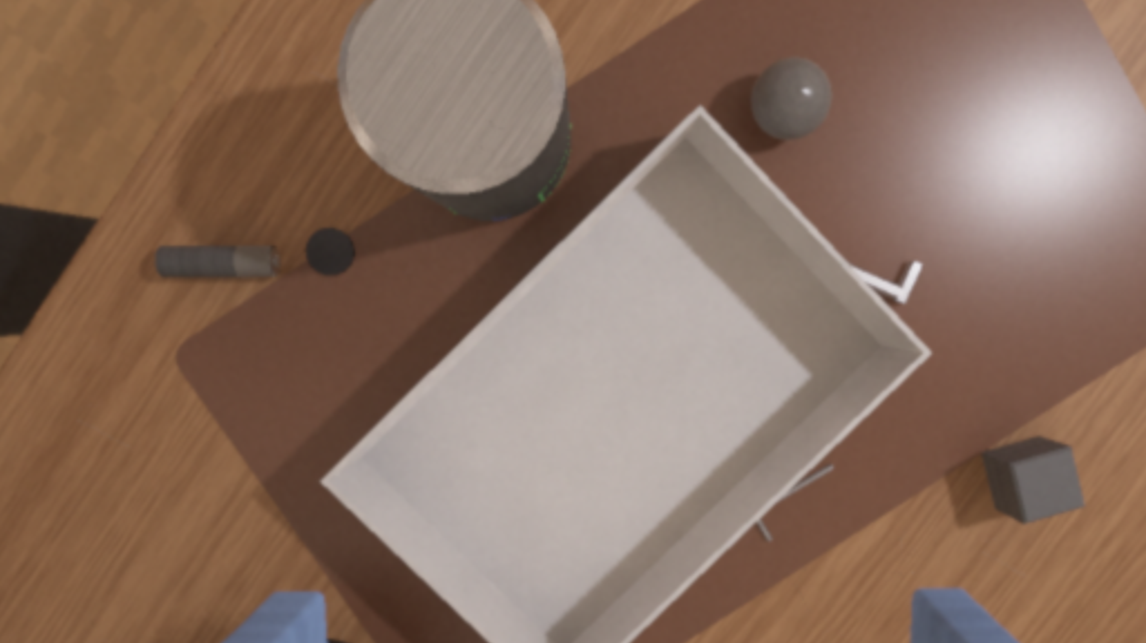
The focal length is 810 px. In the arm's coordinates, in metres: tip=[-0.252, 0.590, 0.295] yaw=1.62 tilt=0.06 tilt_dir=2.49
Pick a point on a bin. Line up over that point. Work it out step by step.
Bin: at (628, 409)
Spot straight below the gripper: (599, 429)
Offset right in the image ~ 0.014 m
Offset up in the image ~ 0.008 m
Image right, in the arm's axes = (cos(yaw), sin(yaw)) = (cos(1.62), sin(1.62)) = (-0.049, 0.999)
Image up, in the arm's axes = (-sin(yaw), cos(yaw)) = (-0.999, -0.049)
Move = offset right * image right + offset up * image up = 0.014 * (-0.049, 0.999) + 0.008 * (-0.999, -0.049) = (-0.009, 0.014) m
New position = tip + move = (-0.252, 0.590) + (-0.009, 0.014) = (-0.261, 0.604) m
Length of the move = sqrt((-0.009)**2 + 0.014**2) = 0.017 m
Already lined up (within 0.02 m)? 0.017 < 0.02, so yes
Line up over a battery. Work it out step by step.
Battery: at (217, 260)
Spot straight below the gripper: (599, 429)
Offset right in the image ~ -0.167 m
Offset up in the image ~ 0.079 m
Image right, in the arm's axes = (cos(yaw), sin(yaw)) = (cos(1.62), sin(1.62)) = (-0.049, 0.999)
Image up, in the arm's axes = (-sin(yaw), cos(yaw)) = (-0.999, -0.049)
Move = offset right * image right + offset up * image up = -0.167 * (-0.049, 0.999) + 0.079 * (-0.999, -0.049) = (-0.071, -0.171) m
New position = tip + move = (-0.252, 0.590) + (-0.071, -0.171) = (-0.323, 0.419) m
Length of the move = sqrt((-0.071)**2 + (-0.171)**2) = 0.185 m
Already lined up (within 0.02 m)? 0.185 >= 0.02, so no
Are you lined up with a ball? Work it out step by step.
Ball: at (791, 99)
Spot straight below the gripper: (599, 429)
Offset right in the image ~ 0.082 m
Offset up in the image ~ 0.143 m
Image right, in the arm's axes = (cos(yaw), sin(yaw)) = (cos(1.62), sin(1.62)) = (-0.049, 0.999)
Image up, in the arm's axes = (-sin(yaw), cos(yaw)) = (-0.999, -0.049)
Move = offset right * image right + offset up * image up = 0.082 * (-0.049, 0.999) + 0.143 * (-0.999, -0.049) = (-0.147, 0.075) m
New position = tip + move = (-0.252, 0.590) + (-0.147, 0.075) = (-0.399, 0.665) m
Length of the move = sqrt((-0.147)**2 + 0.075**2) = 0.165 m
Lined up (within 0.02 m)? 0.165 >= 0.02, so no
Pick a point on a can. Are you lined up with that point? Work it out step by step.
Can: at (459, 90)
Spot straight below the gripper: (599, 429)
Offset right in the image ~ -0.046 m
Offset up in the image ~ 0.128 m
Image right, in the arm's axes = (cos(yaw), sin(yaw)) = (cos(1.62), sin(1.62)) = (-0.049, 0.999)
Image up, in the arm's axes = (-sin(yaw), cos(yaw)) = (-0.999, -0.049)
Move = offset right * image right + offset up * image up = -0.046 * (-0.049, 0.999) + 0.128 * (-0.999, -0.049) = (-0.126, -0.052) m
New position = tip + move = (-0.252, 0.590) + (-0.126, -0.052) = (-0.378, 0.538) m
Length of the move = sqrt((-0.126)**2 + (-0.052)**2) = 0.136 m
Lined up (within 0.02 m)? 0.136 >= 0.02, so no
